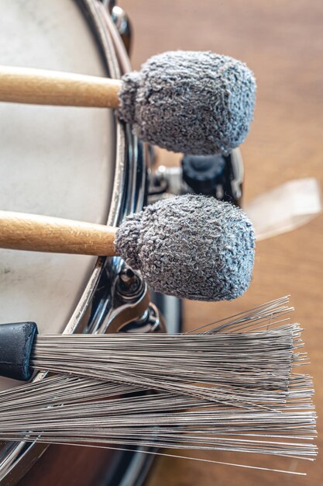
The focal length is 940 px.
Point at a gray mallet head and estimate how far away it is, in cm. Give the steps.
Position in the image: (190, 247)
Endpoints: (118, 233), (252, 259)
Size in pixels = √((252 − 118)² + (259 − 233)²) = 136 px
Real size ≈ 5.4 cm
Depth = focal length × real size ÷ size in pixels = 940 × 5.4 ÷ 136 = 37.3 cm
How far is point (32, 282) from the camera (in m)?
0.397
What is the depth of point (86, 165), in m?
0.421
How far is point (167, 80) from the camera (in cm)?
40.2
